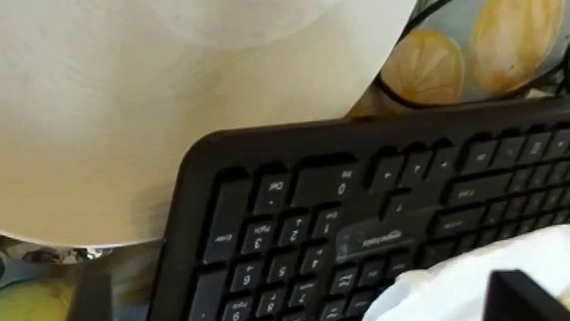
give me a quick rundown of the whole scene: A black keyboard lies upside down to the camera, next to a big pale cream-coloured object with a curved edge. A crumpled-looking white item covers part of the keyboard at the lower right, and something with a yellow-orange citrus-like pattern shows at the top right. Dark blurry fingertips show at the bottom, with something yellow-green in the lower left corner.
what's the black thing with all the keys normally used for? It's used for typing text and numbers into a computer.
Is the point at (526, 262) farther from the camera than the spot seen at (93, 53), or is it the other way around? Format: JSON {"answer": "point at (526, 262)"}
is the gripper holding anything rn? It doesn't look like it has a grip on anything, since the dark fingertips are spread wide apart, though the right one overlaps a white item in view and contact isn't clear.
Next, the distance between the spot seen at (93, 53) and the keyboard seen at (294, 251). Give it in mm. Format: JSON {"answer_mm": 120}
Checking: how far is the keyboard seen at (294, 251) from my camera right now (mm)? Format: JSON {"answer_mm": 294}
